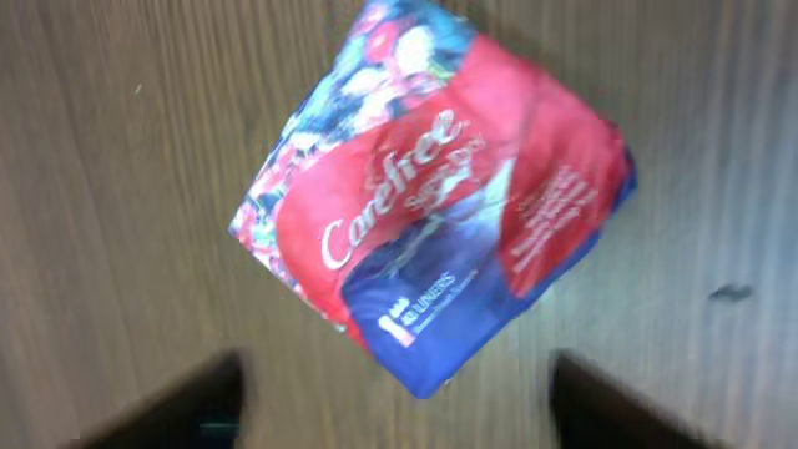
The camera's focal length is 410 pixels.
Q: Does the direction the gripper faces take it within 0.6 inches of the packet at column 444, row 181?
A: No
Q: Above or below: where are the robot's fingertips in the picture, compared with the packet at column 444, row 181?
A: Below
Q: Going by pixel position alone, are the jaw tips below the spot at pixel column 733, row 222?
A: Yes
